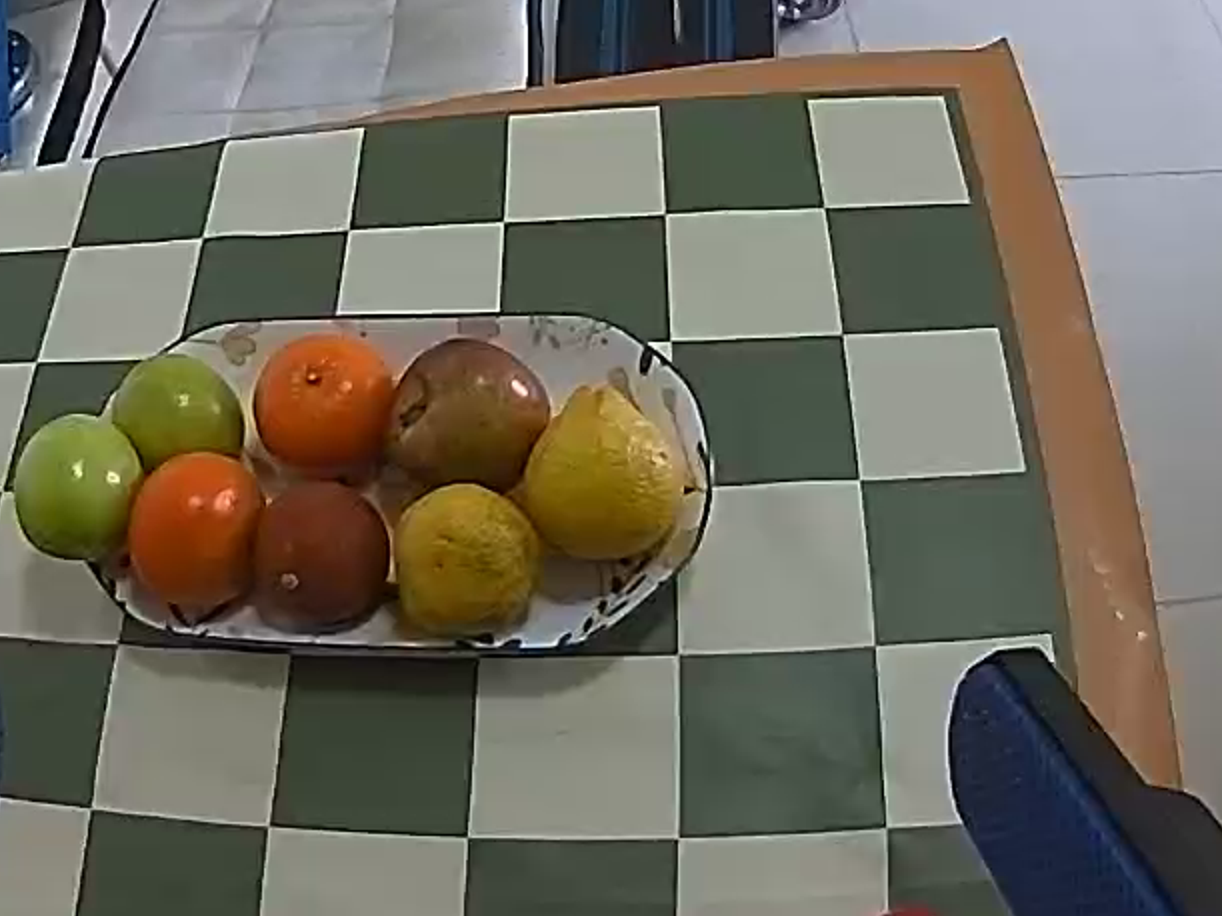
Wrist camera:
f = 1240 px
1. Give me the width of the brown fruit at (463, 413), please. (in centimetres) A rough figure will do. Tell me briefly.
Probably around 6 centimetres.
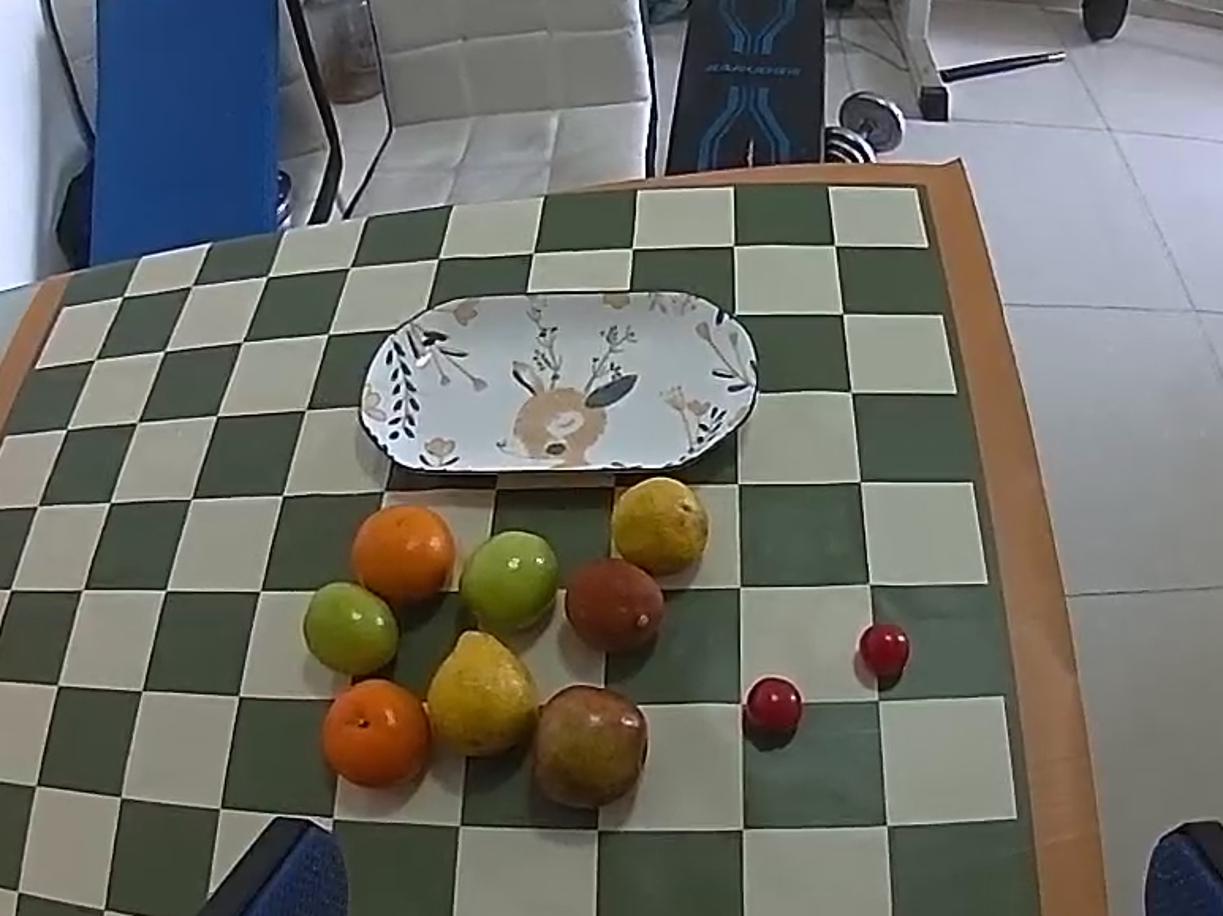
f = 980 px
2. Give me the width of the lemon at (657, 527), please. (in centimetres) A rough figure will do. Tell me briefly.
Probably around 6 centimetres.
